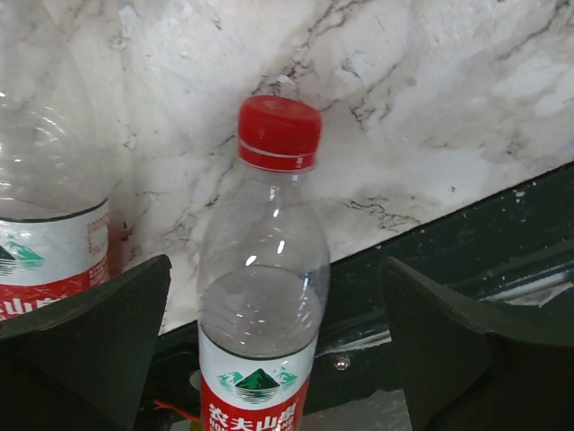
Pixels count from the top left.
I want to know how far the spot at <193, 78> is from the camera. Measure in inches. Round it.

approx. 6 inches

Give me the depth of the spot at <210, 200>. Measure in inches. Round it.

approx. 7 inches

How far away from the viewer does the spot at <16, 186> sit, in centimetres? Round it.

approx. 14 centimetres

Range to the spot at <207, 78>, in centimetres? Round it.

approx. 16 centimetres

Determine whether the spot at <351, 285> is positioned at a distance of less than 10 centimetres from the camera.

no

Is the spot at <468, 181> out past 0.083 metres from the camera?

yes

